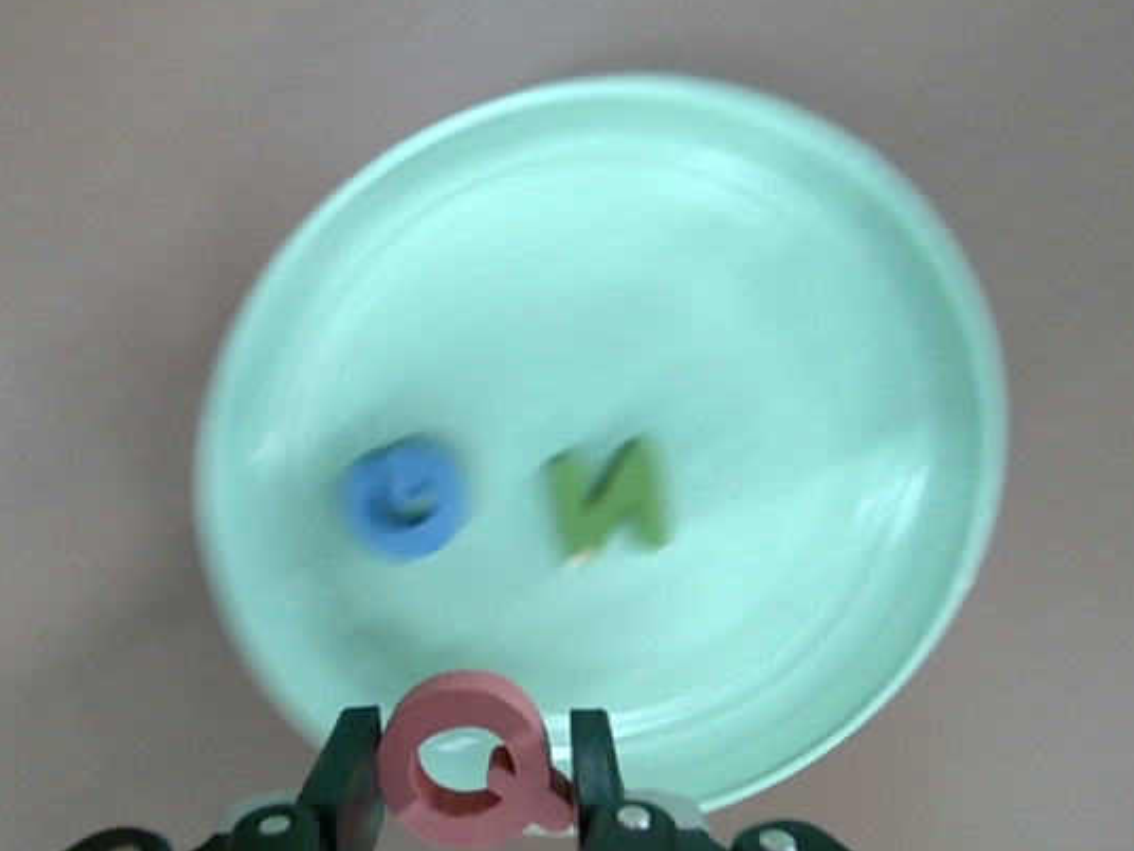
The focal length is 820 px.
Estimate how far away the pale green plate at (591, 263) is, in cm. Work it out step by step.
True size: about 19.5 cm
Opposite edges: (219, 360), (997, 495)
Size in pixels = sqrt((997 - 219)^2 + (495 - 360)^2) = 790 px
Depth = focal length * true size / size in pixels = 820 * 19.5 / 790 = 20.2 cm
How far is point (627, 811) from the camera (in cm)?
11.7
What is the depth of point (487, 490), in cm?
22.3
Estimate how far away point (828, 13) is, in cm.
19.4
